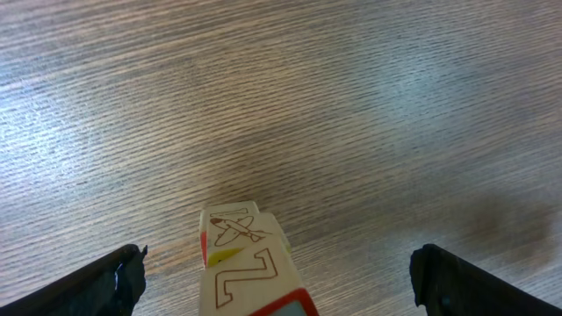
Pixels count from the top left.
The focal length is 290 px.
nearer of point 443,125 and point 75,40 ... Point 75,40
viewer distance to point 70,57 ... 128 mm
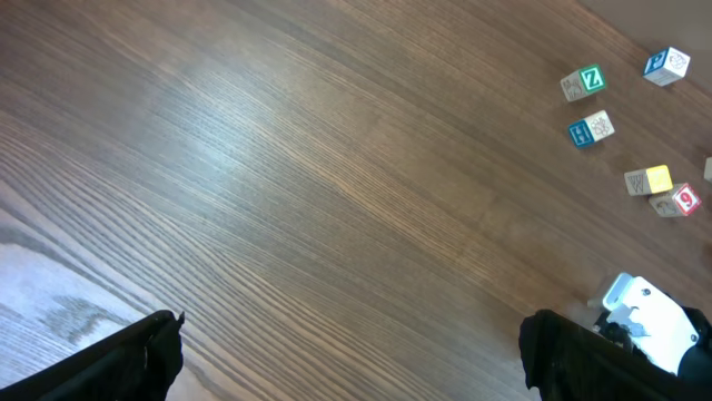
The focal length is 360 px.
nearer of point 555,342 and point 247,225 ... Point 555,342
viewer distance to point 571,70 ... 458 mm
